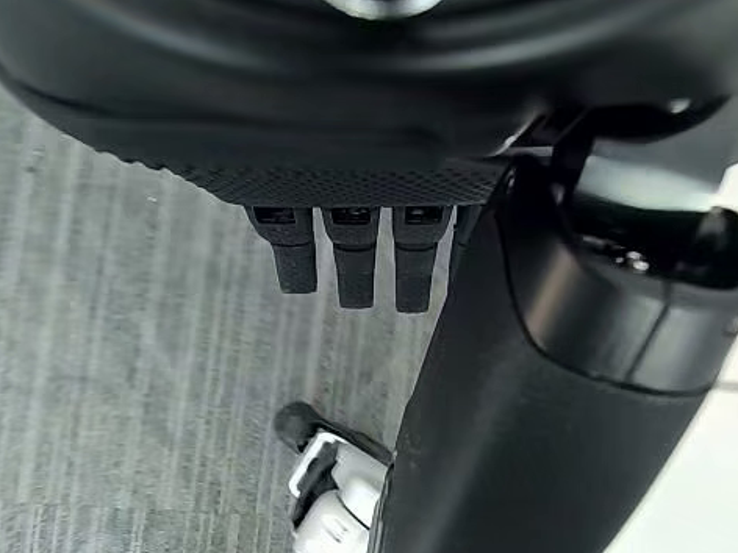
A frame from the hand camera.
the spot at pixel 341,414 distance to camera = 63.0 centimeters
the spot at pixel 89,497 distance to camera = 60.8 centimeters
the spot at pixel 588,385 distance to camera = 5.9 centimeters
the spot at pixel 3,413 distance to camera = 59.8 centimeters
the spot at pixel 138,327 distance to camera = 60.8 centimeters
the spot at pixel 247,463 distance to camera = 62.5 centimeters
